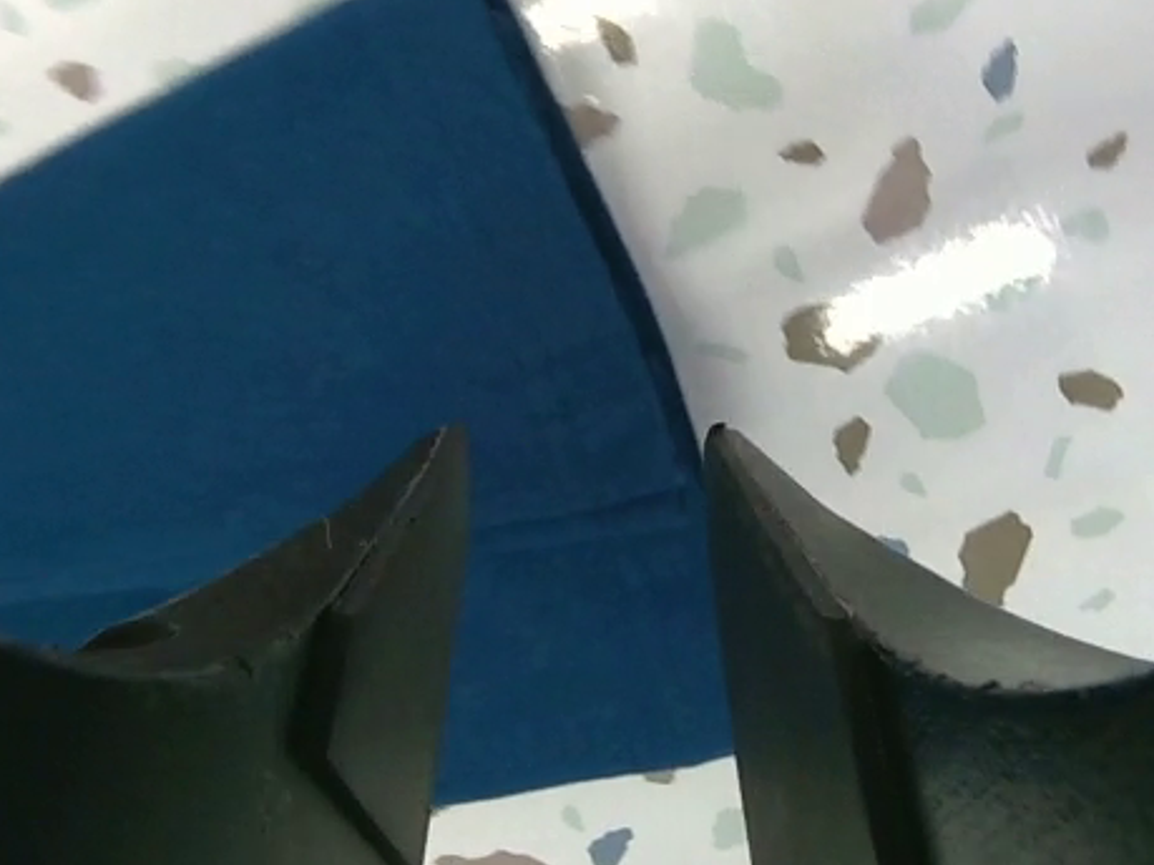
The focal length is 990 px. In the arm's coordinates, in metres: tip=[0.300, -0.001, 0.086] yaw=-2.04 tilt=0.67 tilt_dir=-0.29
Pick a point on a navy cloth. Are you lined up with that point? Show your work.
Navy cloth: pixel (64, 403)
Where the gripper would land if lowered straight down: (629, 349)
Offset right in the image: about -0.136 m
Offset up in the image: about -0.017 m
Image right, in the arm's axes = (cos(yaw), sin(yaw)) = (cos(-2.04), sin(-2.04)) = (-0.452, -0.892)
Image up, in the arm's axes = (-sin(yaw), cos(yaw)) = (0.892, -0.452)
Move = offset right * image right + offset up * image up = -0.136 * (-0.452, -0.892) + (-0.017) * (0.892, -0.452) = (0.046, 0.129) m
Goal = tip + move = (0.300, -0.001) + (0.046, 0.129) = (0.346, 0.128) m
Length of the move = sqrt(0.046^2 + 0.129^2) = 0.137 m
Lined up (within 0.02 m)? 0.137 >= 0.02, so no
